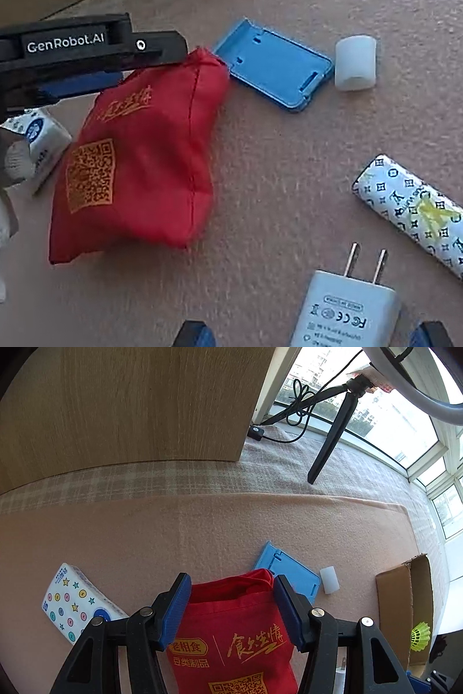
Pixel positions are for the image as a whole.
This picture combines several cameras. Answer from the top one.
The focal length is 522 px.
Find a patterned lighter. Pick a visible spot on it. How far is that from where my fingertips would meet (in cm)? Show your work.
Where the fingertips would meet: at (314, 345), depth ≈ 12.9 cm
Patterned lighter: at (435, 228), depth ≈ 20.9 cm
Forward = object depth - fingertip depth = 20.9 - 12.9 = 8.0 cm
Right of the fingertips ≈ 5.0 cm
Down from the fingertips ≈ -2.6 cm
Straight-line distance = √(forward² + right² + down²) = √(8.0² + 5.0² + (-2.6)²) = 9.8 cm
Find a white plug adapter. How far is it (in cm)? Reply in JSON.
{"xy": [343, 342], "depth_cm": 19.2}
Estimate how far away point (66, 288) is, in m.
0.289
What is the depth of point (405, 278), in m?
0.216
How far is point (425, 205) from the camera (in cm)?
21.5
